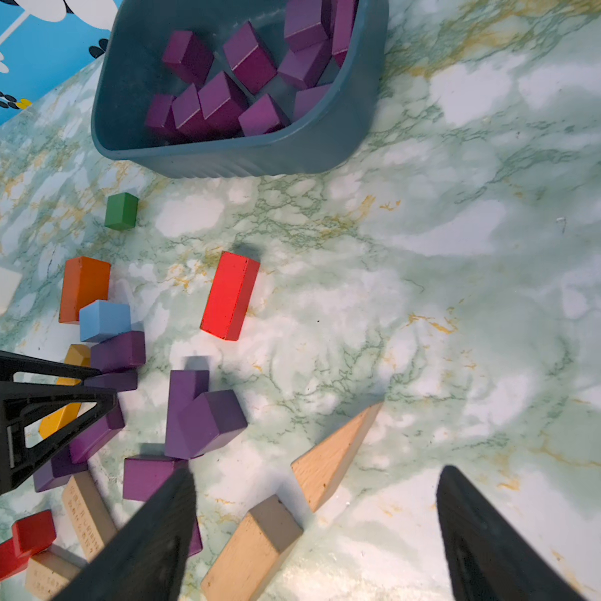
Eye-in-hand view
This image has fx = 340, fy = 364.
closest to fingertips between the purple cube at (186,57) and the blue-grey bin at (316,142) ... blue-grey bin
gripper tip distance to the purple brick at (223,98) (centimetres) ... 26.9
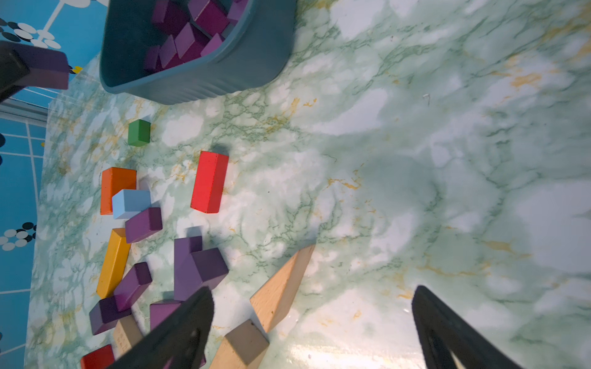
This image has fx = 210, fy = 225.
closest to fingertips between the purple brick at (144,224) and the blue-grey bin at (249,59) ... blue-grey bin
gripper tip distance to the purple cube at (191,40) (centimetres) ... 26.9
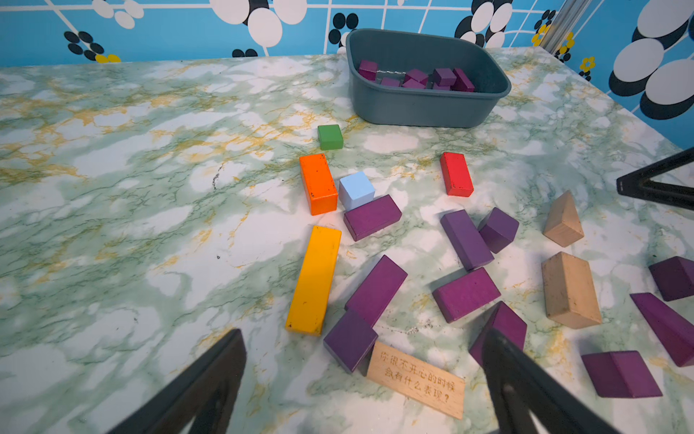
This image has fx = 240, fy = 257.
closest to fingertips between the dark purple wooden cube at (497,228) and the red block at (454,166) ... dark purple wooden cube
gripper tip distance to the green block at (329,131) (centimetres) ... 27.6
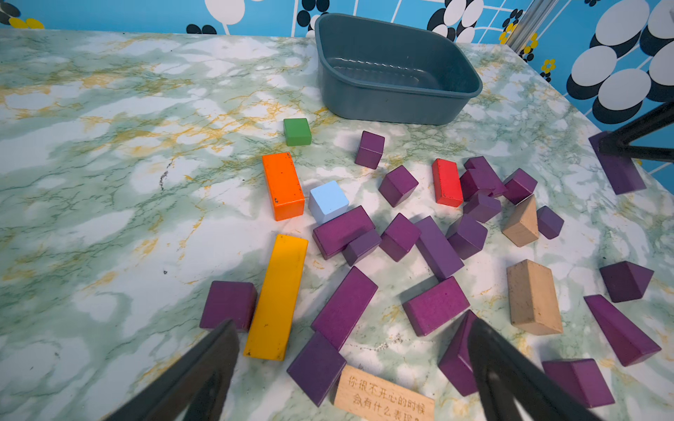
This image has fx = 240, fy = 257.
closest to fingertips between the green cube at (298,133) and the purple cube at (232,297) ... purple cube
